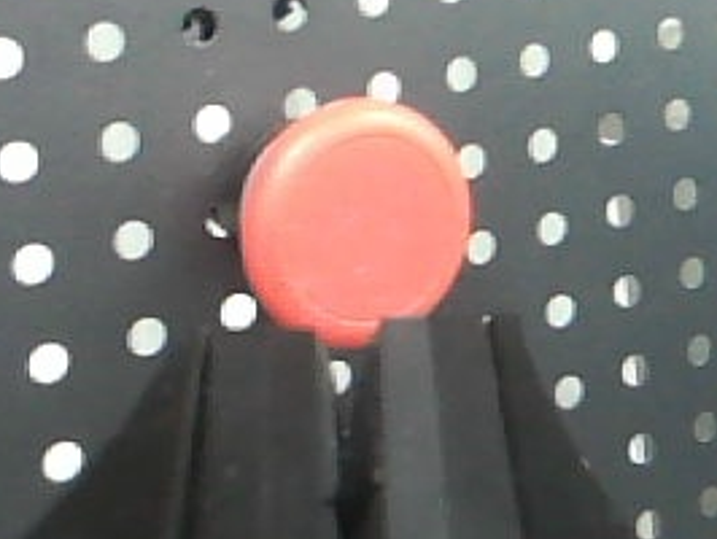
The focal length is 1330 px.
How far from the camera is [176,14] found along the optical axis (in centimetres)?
20.7

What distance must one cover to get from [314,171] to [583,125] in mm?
65

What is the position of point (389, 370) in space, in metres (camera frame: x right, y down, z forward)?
(0.002, 0.008, 0.104)

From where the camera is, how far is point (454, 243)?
0.725ft

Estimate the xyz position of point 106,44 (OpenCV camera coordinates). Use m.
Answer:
(-0.039, -0.035, 0.203)

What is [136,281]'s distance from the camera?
0.216 metres

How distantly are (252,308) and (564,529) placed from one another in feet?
0.471

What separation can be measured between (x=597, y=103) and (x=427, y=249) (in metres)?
0.053

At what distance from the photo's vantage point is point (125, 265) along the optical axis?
215 millimetres

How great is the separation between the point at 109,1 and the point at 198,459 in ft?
0.403

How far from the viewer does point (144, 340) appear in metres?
0.221

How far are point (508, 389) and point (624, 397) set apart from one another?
17.2cm

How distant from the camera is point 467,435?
9.7 cm

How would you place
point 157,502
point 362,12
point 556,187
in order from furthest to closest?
point 556,187
point 362,12
point 157,502

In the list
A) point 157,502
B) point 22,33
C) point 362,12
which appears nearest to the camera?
point 157,502

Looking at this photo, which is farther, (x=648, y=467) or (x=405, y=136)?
(x=648, y=467)

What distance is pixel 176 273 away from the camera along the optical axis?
220 mm

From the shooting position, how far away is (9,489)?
0.218m

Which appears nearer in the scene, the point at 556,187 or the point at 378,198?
the point at 378,198

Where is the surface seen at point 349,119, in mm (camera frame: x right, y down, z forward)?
(-1, -24, 209)

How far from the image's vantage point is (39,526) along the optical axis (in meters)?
0.084

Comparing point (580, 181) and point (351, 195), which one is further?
point (580, 181)

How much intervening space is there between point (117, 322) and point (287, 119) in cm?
4.3
